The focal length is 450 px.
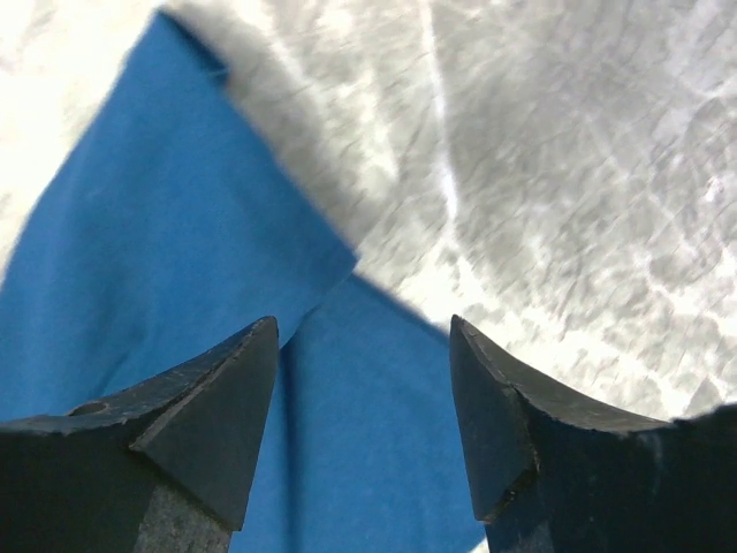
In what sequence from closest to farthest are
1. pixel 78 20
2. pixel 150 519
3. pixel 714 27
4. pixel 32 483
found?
pixel 32 483, pixel 150 519, pixel 714 27, pixel 78 20

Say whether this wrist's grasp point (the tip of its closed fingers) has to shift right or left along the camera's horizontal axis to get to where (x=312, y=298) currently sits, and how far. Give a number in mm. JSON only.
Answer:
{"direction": "left", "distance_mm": 21}

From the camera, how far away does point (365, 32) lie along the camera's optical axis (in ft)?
0.55

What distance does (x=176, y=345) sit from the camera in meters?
0.20

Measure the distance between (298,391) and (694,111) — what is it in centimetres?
19.9

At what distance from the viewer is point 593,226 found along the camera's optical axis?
0.18 meters

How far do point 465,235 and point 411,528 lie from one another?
155mm

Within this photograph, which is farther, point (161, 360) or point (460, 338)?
point (161, 360)

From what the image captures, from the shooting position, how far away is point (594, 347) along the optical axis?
0.638 feet

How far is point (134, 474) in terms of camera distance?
0.208 feet

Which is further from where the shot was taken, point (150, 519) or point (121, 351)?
point (121, 351)

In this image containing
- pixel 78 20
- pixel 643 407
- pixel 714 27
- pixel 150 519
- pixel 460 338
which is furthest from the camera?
pixel 643 407

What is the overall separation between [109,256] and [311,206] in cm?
7.9

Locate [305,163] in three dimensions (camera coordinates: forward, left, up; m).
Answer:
(0.184, 0.029, 0.045)

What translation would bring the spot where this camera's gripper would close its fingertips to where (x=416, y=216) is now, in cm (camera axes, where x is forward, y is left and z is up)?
(3.7, -2.1, 4.2)

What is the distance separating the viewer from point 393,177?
0.18 meters

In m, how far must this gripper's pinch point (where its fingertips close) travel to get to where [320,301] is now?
0.04

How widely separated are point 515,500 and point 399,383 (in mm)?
132

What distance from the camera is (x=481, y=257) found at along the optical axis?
0.19 m

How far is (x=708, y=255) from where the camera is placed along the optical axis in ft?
0.58

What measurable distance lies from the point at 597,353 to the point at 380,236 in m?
0.11

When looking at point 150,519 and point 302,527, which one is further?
point 302,527

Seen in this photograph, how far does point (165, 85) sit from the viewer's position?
15.9 centimetres

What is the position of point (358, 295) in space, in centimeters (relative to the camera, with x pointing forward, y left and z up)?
(19.7, 0.8, -0.9)

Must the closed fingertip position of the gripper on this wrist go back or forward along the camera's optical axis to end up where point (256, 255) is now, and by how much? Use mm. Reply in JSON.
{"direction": "forward", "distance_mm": 24}

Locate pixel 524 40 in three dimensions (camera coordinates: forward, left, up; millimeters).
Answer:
(163, -53, 85)

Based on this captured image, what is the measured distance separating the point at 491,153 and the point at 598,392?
0.12 m
